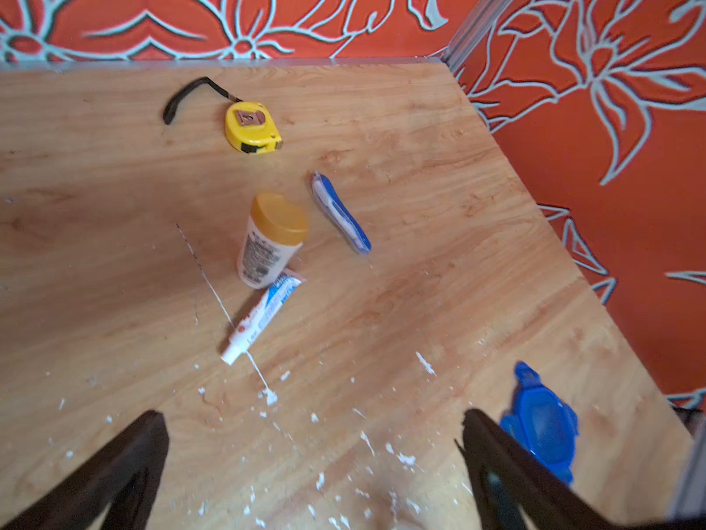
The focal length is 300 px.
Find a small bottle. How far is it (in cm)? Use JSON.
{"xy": [278, 223], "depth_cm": 19.2}
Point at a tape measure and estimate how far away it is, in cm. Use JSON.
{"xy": [252, 133], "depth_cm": 33.1}
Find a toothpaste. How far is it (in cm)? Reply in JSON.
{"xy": [281, 289], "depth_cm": 28.3}
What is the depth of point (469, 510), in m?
0.285
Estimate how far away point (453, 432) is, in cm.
31.0
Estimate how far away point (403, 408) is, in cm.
30.0
